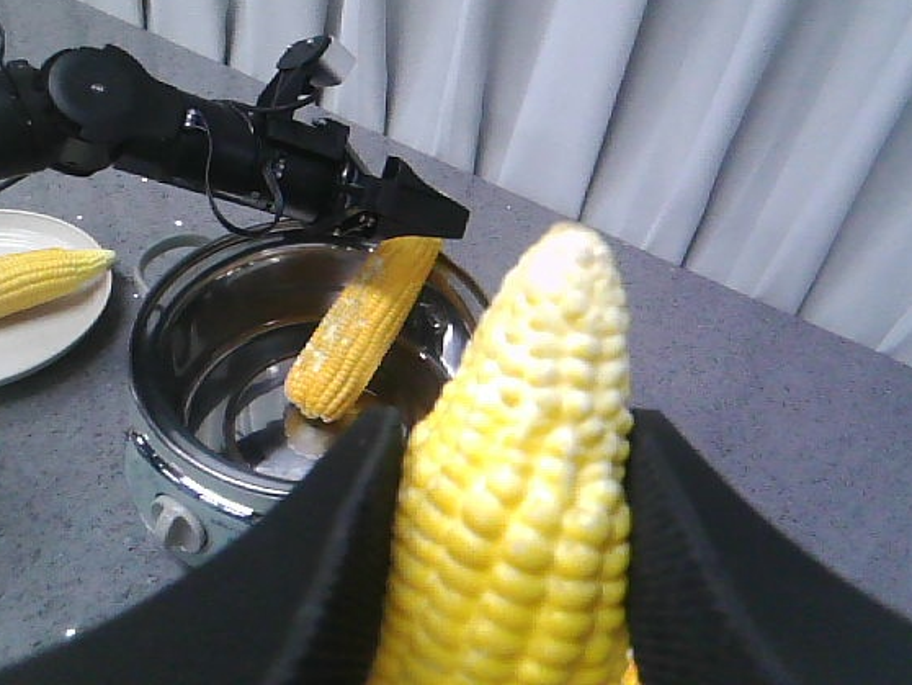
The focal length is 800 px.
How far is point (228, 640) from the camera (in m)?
0.064
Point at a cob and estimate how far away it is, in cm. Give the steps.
Position in the image: (512, 517)
Edges: (407, 452), (626, 456)
Span in pixels = sqrt((626 - 407)**2 + (456 - 452)**2) = 219 px
Physical span ~ 2.9 cm
Distance from the camera = focal length * physical span / span in pixels = 800 * 2.9 / 219 = 10.6 cm
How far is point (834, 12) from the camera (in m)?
0.685
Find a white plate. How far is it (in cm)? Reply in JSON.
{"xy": [30, 337], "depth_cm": 63.9}
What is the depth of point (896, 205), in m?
0.747
